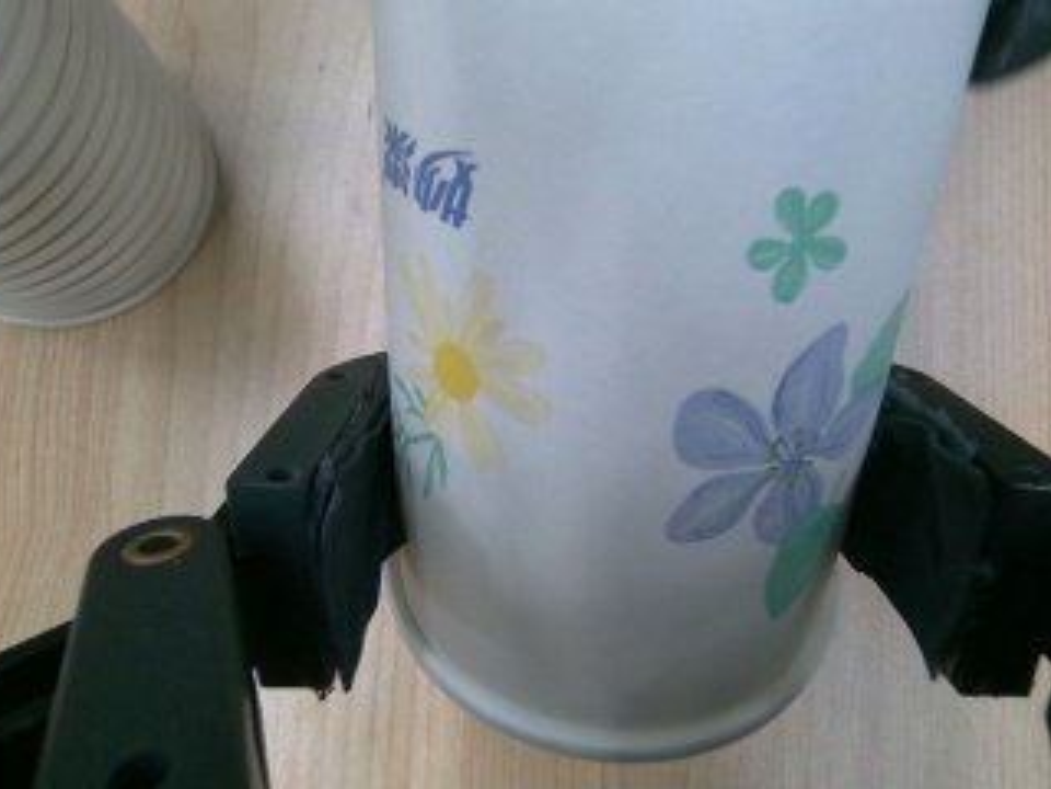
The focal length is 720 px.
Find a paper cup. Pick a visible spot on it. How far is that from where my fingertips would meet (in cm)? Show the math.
Where the fingertips would meet: at (605, 407), depth ≈ 11.2 cm
Paper cup: at (665, 159), depth ≈ 5.4 cm
Ahead = object depth − fingertip depth = 5.4 − 11.2 = -5.8 cm
Right of the fingertips ≈ -0.1 cm
Down from the fingertips ≈ -2.0 cm
Distance = √(ahead² + right² + down²) = √((-5.8)² + (-0.1)² + (-2.0)²) = 6.1 cm
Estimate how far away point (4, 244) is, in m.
0.13
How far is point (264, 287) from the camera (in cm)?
17.2
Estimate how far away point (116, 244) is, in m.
0.15
